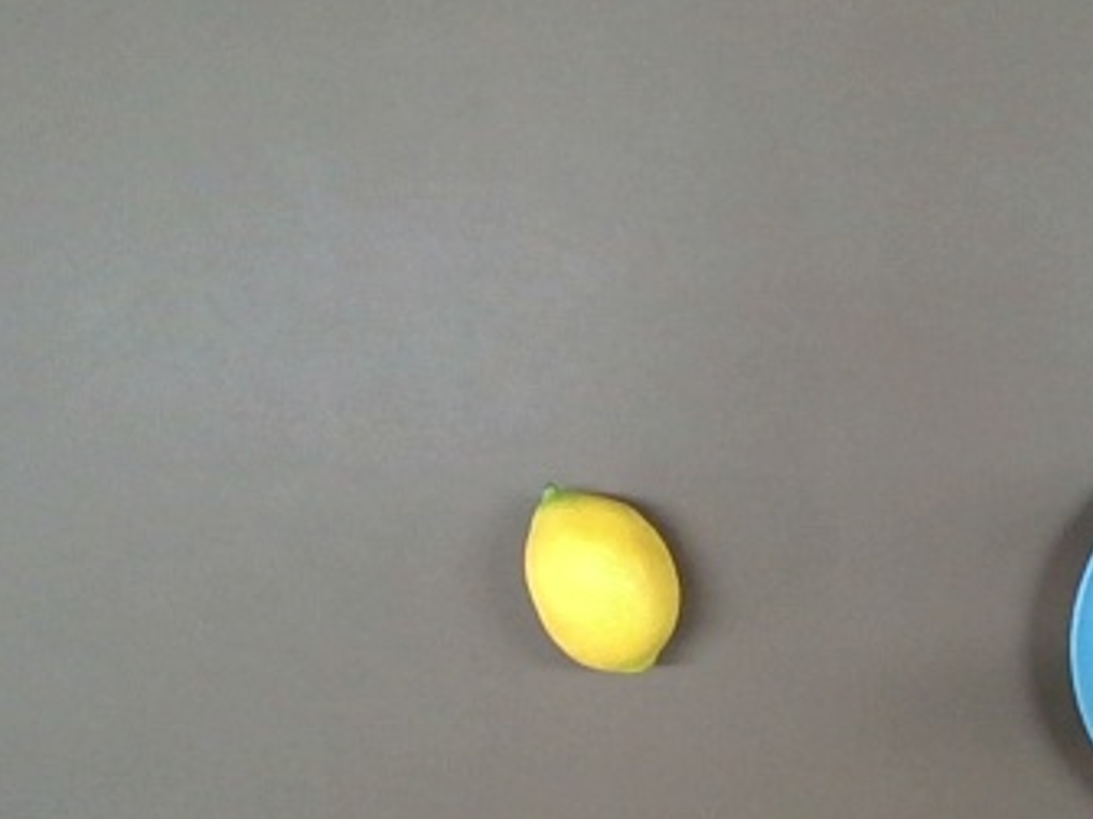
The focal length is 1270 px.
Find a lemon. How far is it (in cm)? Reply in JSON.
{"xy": [601, 572], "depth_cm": 55.5}
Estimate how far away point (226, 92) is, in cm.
59.8
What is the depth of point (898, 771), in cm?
61.5
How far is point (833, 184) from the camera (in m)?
0.593
